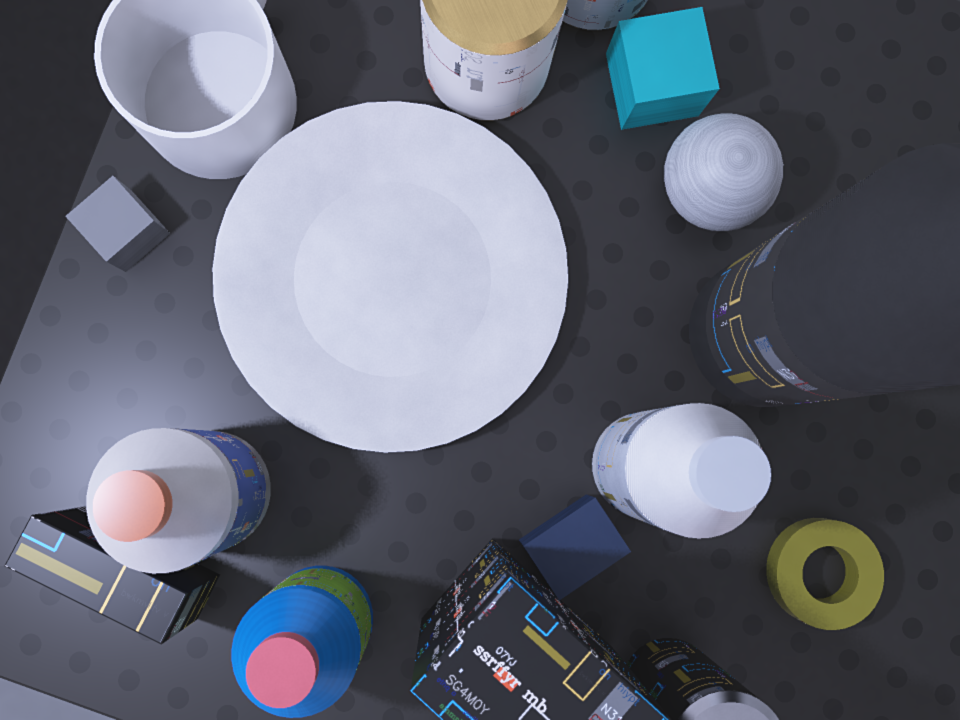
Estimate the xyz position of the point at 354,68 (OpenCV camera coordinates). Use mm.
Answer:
(-74, -173, 607)

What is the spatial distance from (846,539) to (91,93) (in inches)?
40.17

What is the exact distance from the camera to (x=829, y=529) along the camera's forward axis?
574mm

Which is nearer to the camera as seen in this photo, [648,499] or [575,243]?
[648,499]

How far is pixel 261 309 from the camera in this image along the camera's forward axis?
582mm

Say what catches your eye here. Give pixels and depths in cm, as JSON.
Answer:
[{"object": "bottle", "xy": [303, 642], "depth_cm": 44.9}, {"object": "box", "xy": [106, 582], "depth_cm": 50.6}]

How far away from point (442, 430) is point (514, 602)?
0.573 ft

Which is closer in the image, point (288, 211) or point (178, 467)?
point (178, 467)

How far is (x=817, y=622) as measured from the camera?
0.570 metres

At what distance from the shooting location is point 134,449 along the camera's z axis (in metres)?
0.468

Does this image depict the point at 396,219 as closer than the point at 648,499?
No

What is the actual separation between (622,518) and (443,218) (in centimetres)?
20.2

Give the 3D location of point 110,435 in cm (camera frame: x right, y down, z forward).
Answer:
(-21.1, 4.3, 58.5)

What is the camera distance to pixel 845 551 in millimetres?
576

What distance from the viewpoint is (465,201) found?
59.6 cm

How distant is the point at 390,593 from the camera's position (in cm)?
58.2

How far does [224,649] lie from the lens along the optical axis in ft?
1.893

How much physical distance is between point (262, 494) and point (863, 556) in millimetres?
336
